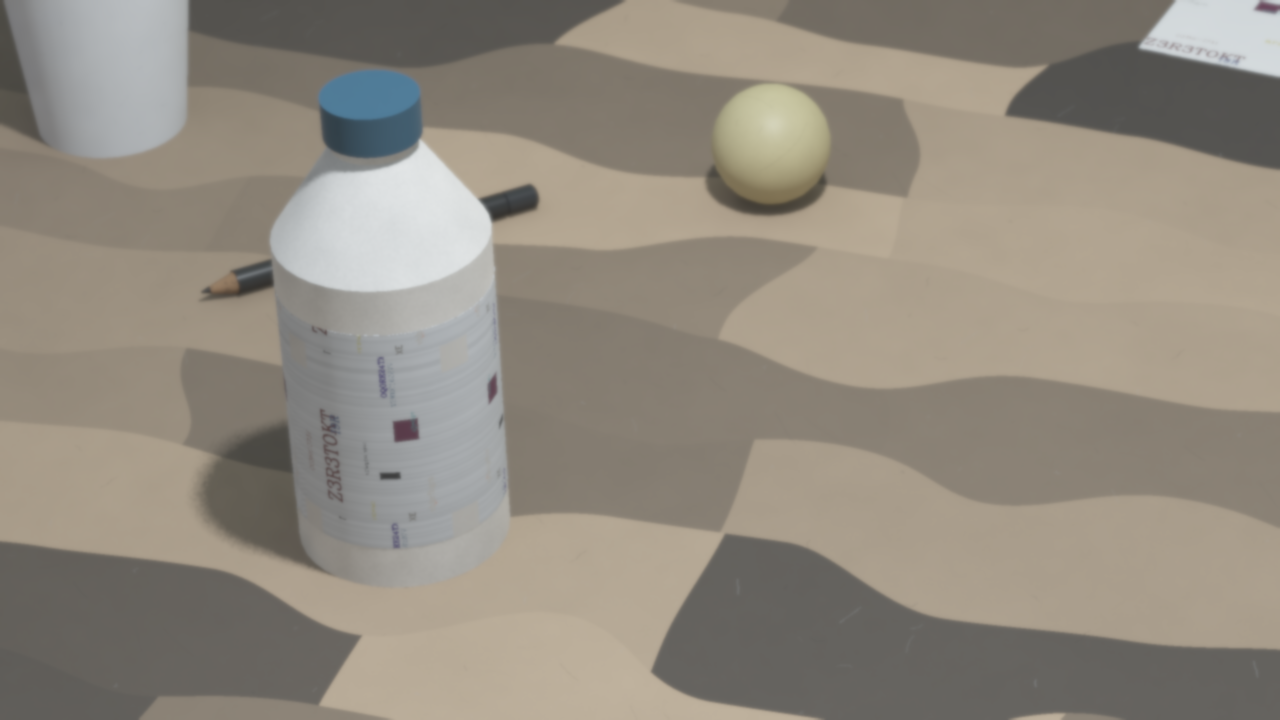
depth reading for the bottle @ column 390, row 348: 109.8 centimetres
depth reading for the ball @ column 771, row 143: 130.4 centimetres
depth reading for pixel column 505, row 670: 111.0 centimetres
